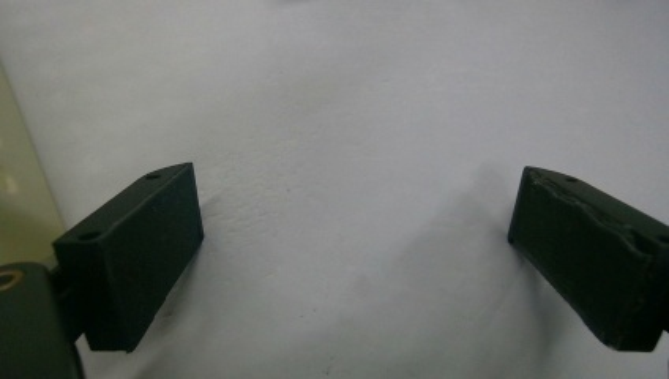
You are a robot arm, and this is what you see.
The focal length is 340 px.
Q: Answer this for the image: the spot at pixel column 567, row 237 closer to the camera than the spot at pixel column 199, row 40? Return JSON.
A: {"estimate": true}
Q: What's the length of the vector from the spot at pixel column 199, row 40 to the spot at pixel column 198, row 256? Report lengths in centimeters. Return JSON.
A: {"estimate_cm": 8.3}
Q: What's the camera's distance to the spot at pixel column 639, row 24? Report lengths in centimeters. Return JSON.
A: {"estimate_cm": 14.2}
